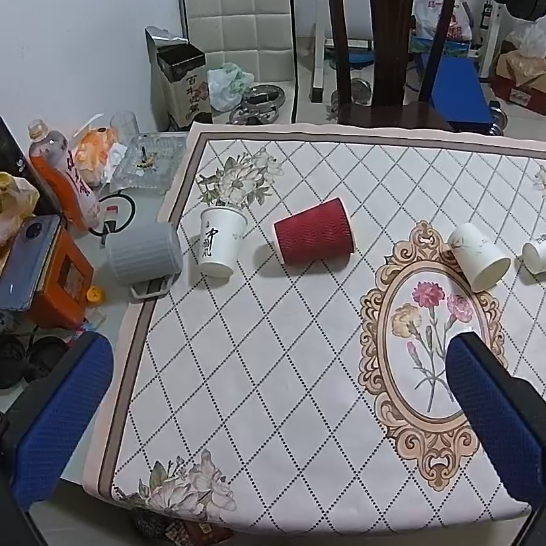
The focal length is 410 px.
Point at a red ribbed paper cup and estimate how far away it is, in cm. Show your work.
Location: (315, 234)
Opposite edges: (277, 248), (349, 224)
Span in pixels = √((349 − 277)² + (248 − 224)²) = 76 px
Real span ≈ 10.5 cm
Depth = focal length × real span / span in pixels = 410 × 10.5 / 76 = 56.6 cm
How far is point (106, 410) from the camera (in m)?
0.476
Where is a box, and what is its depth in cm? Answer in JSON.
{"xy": [536, 94], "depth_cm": 189.7}
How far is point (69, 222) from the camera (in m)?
0.699
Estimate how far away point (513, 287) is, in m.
0.551
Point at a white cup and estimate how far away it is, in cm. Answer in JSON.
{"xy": [484, 261], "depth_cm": 51.4}
